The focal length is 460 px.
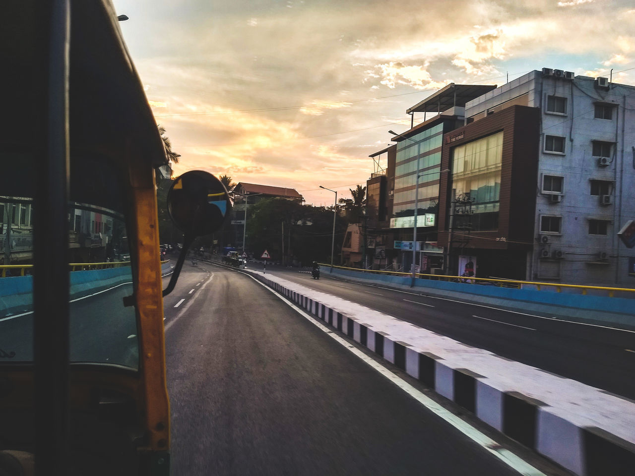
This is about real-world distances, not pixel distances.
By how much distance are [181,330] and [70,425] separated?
9522 mm

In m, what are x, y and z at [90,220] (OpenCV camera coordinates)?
(-1.02, -0.08, 2.06)

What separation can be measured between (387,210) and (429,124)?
1649 cm

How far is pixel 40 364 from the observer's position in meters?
0.95

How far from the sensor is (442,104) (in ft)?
174

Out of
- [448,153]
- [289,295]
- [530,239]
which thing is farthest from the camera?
[448,153]

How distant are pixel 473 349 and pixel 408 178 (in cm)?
5196

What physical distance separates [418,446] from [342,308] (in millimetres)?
7538

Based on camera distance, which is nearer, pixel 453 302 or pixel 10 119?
pixel 10 119

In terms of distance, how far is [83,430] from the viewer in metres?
1.97

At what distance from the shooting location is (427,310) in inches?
642

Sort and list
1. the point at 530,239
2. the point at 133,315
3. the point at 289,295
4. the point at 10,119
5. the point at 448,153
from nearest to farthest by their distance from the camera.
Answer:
1. the point at 10,119
2. the point at 133,315
3. the point at 289,295
4. the point at 530,239
5. the point at 448,153

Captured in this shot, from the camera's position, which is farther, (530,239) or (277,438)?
(530,239)

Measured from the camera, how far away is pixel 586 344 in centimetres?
999

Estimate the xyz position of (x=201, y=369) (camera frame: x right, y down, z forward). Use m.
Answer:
(-1.61, 1.83, 6.34)

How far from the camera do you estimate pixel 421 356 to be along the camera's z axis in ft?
19.3

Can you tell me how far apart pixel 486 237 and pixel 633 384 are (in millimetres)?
33745

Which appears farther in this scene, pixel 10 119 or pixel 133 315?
pixel 133 315

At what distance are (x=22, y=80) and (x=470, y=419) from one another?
450cm

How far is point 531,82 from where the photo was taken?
1452 inches

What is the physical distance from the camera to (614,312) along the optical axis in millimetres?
14805

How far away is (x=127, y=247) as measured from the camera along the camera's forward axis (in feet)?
6.89

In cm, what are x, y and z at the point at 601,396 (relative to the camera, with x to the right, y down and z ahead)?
(268, 150, 432)
